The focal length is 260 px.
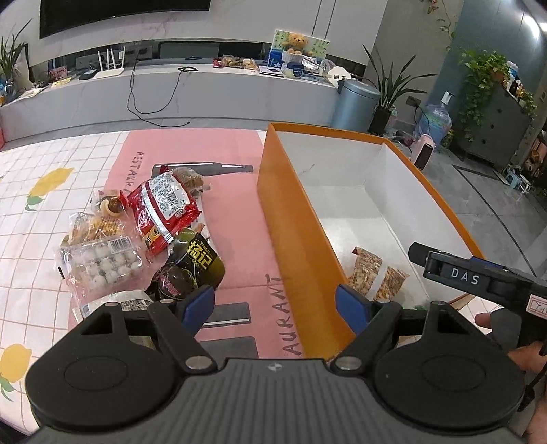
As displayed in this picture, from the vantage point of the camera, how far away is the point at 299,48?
1.325 m

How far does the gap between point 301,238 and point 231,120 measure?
4.529ft

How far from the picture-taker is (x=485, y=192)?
1.657 m

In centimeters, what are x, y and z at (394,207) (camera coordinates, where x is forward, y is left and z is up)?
(38.0, -19.2, 3.4)

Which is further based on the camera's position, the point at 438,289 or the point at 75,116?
the point at 75,116

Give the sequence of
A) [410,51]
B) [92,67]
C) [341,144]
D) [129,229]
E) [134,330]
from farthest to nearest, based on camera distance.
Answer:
[410,51], [92,67], [341,144], [129,229], [134,330]

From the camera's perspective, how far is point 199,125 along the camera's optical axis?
1.328 m

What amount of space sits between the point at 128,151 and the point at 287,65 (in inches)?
51.41

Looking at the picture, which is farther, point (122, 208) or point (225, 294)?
point (122, 208)

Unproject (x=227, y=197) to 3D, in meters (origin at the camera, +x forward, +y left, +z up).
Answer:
(0.371, 0.070, 0.046)

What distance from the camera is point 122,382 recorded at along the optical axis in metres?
0.047

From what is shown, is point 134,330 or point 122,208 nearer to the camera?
point 134,330

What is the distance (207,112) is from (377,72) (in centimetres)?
122.0

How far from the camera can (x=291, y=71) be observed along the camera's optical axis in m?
1.319

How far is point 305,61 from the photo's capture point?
1357 mm

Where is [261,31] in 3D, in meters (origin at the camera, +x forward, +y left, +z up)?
(1.250, 0.085, 1.239)

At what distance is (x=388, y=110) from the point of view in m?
1.600

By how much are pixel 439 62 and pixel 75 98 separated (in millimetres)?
2694

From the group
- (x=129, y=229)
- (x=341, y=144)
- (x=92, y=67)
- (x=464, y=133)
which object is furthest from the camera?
(x=464, y=133)

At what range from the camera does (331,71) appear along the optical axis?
54.54 inches

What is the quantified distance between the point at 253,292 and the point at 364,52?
189.4 cm

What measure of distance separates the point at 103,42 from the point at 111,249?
1.704m

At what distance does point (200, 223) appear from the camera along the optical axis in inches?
12.34
